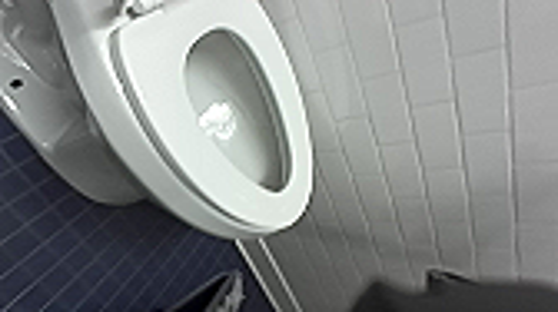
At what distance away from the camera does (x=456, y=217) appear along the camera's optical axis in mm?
648

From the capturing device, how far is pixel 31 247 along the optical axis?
0.592 metres

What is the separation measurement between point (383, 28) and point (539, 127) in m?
0.310

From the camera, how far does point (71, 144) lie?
0.618 m

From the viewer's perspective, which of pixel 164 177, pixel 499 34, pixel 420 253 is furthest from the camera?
pixel 420 253

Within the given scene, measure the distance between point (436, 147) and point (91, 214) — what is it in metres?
0.771

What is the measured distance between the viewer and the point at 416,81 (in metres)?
0.543

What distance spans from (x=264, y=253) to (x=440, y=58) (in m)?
0.806

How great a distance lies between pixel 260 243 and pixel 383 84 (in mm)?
681

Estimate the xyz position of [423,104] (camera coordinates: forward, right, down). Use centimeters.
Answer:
(55.8, 27.9, -11.3)

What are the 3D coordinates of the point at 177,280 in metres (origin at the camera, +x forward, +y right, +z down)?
(0.847, -0.277, 0.331)

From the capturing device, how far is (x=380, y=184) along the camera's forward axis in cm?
69.1

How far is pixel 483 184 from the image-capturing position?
0.585 m

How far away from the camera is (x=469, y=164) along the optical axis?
22.69 inches

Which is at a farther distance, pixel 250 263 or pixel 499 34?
pixel 250 263

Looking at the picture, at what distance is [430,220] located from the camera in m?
0.682

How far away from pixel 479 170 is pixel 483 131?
0.280ft

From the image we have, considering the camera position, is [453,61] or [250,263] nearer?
[453,61]

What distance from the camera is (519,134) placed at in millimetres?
513

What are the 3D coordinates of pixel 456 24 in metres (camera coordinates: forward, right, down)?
(0.473, 0.291, -0.224)

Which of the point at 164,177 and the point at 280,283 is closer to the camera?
the point at 164,177

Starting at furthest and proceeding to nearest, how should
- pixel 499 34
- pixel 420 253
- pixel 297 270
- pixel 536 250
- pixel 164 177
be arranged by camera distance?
pixel 297 270, pixel 420 253, pixel 536 250, pixel 499 34, pixel 164 177

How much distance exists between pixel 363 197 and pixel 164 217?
0.544 meters
